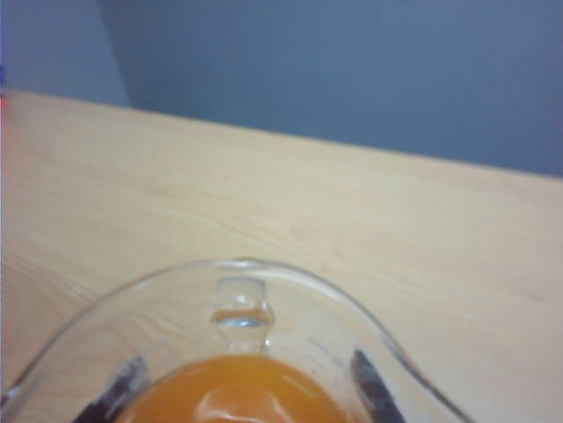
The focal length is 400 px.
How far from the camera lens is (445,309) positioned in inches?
12.05

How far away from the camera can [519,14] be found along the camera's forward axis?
1.222 meters

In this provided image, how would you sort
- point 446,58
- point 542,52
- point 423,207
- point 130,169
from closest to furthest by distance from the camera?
point 423,207, point 130,169, point 542,52, point 446,58

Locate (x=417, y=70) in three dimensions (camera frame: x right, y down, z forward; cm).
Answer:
(47.9, -51.3, 147.2)

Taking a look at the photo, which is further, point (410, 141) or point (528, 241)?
point (410, 141)

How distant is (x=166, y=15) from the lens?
1.945 metres

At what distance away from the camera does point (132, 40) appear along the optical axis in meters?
2.167

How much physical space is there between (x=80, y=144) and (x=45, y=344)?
379 mm

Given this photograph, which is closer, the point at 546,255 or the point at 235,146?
the point at 546,255

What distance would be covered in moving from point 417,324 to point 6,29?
2206 millimetres

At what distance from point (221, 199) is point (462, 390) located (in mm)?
301

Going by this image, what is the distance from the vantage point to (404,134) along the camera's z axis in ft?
5.375

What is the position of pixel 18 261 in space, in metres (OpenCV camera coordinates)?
(-0.263, 0.050, 0.394)

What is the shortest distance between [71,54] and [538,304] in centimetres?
238.1

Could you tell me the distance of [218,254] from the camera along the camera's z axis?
37.8 cm

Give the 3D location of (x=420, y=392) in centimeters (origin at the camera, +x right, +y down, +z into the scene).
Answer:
(8.6, 11.7, 25.8)

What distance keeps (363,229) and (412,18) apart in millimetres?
1255

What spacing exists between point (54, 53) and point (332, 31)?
1.418 m

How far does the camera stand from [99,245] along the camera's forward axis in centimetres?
40.3

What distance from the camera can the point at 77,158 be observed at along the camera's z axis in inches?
22.41

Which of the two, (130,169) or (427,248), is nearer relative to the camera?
(427,248)

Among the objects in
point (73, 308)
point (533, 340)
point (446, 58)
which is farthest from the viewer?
point (446, 58)

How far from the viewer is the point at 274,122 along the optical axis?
1969 millimetres
